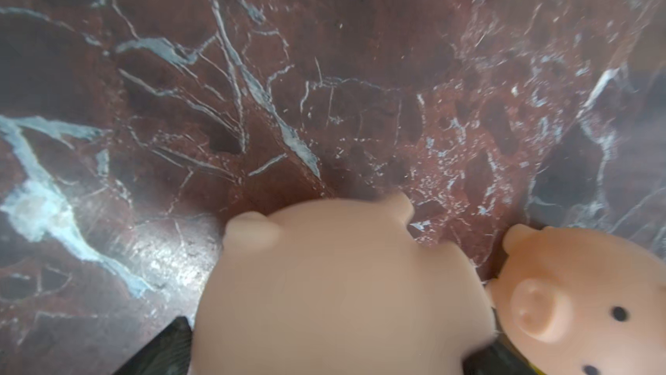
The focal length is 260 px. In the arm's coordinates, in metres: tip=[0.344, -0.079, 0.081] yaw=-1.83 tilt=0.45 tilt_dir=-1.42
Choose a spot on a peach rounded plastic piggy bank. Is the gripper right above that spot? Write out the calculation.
Peach rounded plastic piggy bank: at (597, 309)
Spot straight below the gripper: (276, 240)
Error right in the picture ~ 0.169 m
Error up in the picture ~ -0.040 m
Picture right, in the arm's axes = (cos(yaw), sin(yaw)) = (cos(-1.83), sin(-1.83)) = (-0.256, -0.967)
Picture up, in the arm's axes = (-sin(yaw), cos(yaw)) = (0.967, -0.256)
Move = error right * picture right + error up * picture up = 0.169 * (-0.256, -0.967) + (-0.040) * (0.967, -0.256) = (-0.082, -0.153) m
New position = tip + move = (0.344, -0.079) + (-0.082, -0.153) = (0.262, -0.232) m
Length of the move = sqrt((-0.082)**2 + (-0.153)**2) = 0.174 m
Lined up (within 0.02 m)? 0.174 >= 0.02, so no
